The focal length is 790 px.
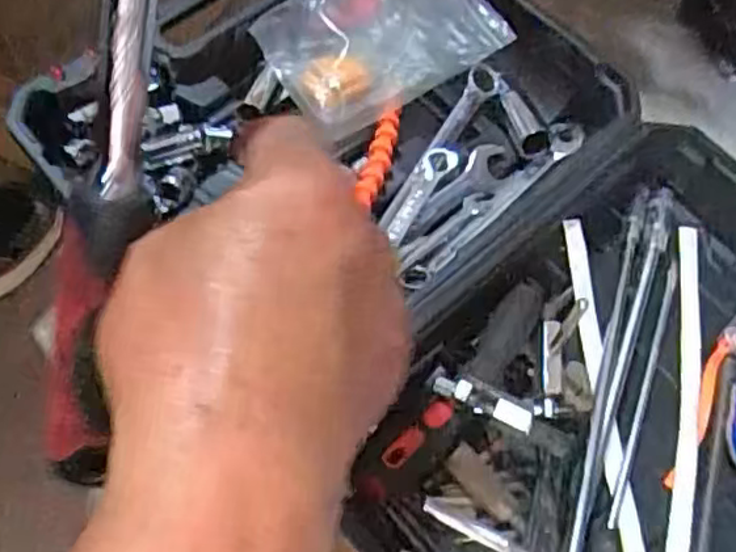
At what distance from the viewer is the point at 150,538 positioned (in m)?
0.159

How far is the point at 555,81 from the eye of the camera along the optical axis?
553mm

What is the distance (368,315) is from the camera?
206 millimetres

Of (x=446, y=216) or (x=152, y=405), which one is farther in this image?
(x=446, y=216)

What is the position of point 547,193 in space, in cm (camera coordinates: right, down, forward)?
(11.4, -5.3, 51.6)

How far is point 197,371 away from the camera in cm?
17.6

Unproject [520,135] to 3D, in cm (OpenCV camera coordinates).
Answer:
(10.3, -9.6, 54.9)

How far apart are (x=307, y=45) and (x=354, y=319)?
0.371 metres

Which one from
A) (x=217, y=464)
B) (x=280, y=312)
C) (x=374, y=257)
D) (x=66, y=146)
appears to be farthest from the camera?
(x=66, y=146)

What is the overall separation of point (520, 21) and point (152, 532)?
45.9cm

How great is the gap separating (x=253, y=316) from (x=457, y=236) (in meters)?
0.351

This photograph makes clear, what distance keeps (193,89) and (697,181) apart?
1.121ft

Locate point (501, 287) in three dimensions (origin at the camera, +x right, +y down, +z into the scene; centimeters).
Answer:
(8.3, 0.7, 50.3)

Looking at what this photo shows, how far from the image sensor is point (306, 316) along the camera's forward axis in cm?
18.9

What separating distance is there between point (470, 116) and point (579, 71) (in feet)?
0.261

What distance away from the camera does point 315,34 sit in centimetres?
52.7

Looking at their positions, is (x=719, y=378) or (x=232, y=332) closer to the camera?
(x=232, y=332)

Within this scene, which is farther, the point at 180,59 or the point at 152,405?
the point at 180,59

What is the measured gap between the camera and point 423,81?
0.540 meters

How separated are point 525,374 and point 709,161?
0.191m

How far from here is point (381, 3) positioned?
526 millimetres

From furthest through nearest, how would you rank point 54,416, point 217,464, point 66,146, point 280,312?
1. point 54,416
2. point 66,146
3. point 280,312
4. point 217,464

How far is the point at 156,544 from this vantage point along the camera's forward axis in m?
0.158
